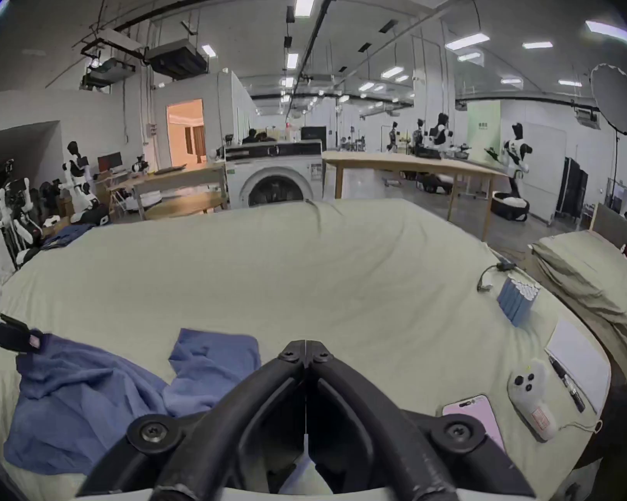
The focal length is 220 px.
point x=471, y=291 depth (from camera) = 0.39 m
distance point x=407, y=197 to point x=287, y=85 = 6.12 m
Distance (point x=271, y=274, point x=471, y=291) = 0.43 m
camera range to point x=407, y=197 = 3.46 m
